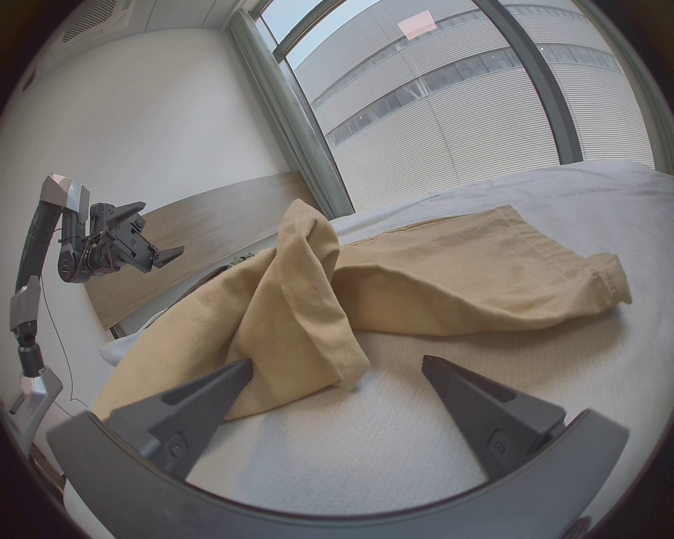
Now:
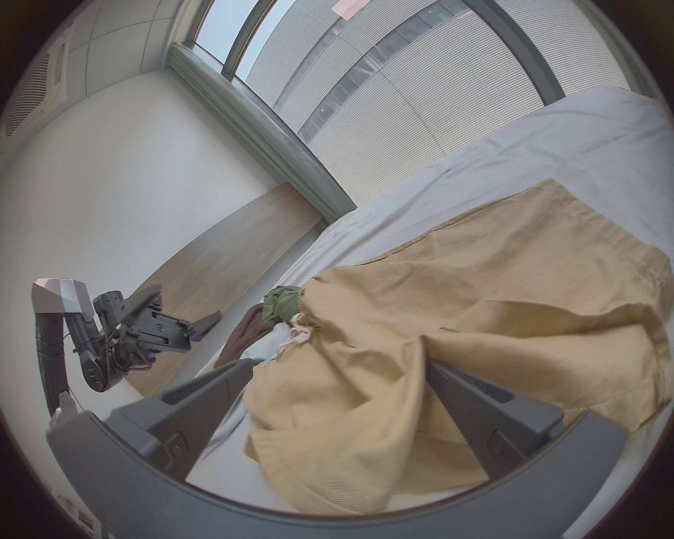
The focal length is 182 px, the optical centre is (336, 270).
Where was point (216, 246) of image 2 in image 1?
[212, 207]
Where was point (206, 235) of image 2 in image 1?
[207, 195]
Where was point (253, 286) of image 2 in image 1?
[234, 255]
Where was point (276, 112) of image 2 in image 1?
[312, 105]
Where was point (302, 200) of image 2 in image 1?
[307, 192]
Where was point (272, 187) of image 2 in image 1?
[283, 172]
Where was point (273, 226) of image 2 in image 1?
[271, 207]
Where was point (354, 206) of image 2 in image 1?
[352, 212]
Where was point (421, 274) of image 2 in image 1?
[347, 254]
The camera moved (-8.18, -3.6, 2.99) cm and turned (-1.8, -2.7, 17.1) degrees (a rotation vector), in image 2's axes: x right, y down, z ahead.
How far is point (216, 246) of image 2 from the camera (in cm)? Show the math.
In image 1: (212, 207)
Lens distortion: too large to triangulate
Estimated depth ~ 85.0 cm
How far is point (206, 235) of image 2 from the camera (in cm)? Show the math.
In image 1: (207, 195)
Lens distortion: too large to triangulate
Estimated depth ~ 83.8 cm
